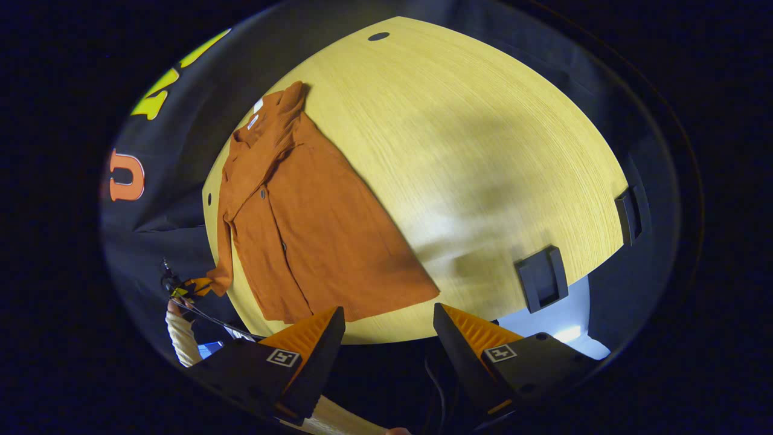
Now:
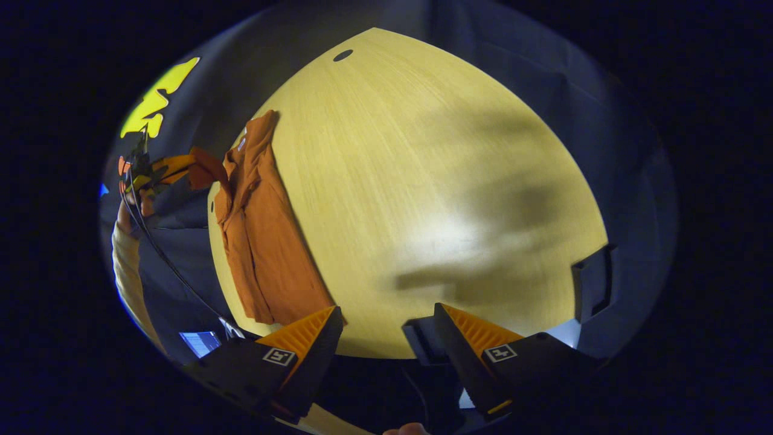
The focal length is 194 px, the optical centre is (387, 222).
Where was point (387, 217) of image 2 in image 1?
[486, 168]
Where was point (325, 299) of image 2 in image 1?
[412, 268]
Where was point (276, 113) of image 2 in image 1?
[307, 83]
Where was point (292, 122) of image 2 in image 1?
[334, 88]
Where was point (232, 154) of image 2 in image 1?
[239, 134]
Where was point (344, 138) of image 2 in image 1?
[419, 100]
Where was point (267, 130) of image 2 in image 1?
[300, 97]
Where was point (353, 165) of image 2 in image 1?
[438, 122]
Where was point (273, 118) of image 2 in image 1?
[304, 87]
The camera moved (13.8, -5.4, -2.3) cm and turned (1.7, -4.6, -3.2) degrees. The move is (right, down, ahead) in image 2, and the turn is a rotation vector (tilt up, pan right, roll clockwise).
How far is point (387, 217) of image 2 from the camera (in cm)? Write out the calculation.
Match in image 1: (486, 168)
Lens distortion: too large to triangulate
Depth: about 21.6 cm
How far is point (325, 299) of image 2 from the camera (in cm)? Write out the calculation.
Match in image 1: (412, 268)
Lens distortion: too large to triangulate
Depth: about 25.5 cm
